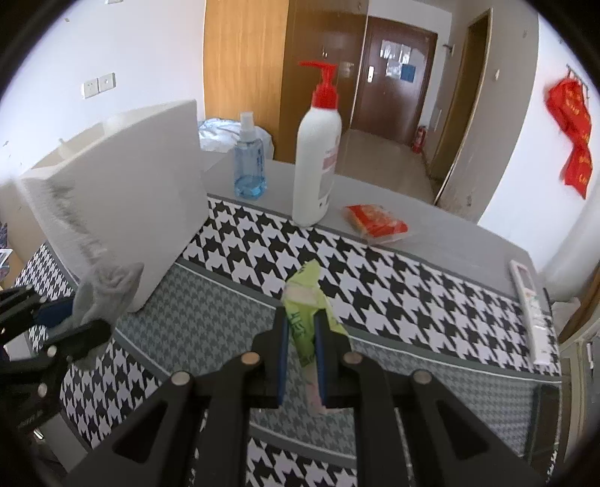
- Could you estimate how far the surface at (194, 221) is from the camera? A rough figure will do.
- 252 millimeters
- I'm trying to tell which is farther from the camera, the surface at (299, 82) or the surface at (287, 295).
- The surface at (299, 82)
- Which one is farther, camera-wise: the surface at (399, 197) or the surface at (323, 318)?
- The surface at (399, 197)
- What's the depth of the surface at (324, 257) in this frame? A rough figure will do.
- 258 millimeters
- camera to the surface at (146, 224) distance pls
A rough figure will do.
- 174 millimeters
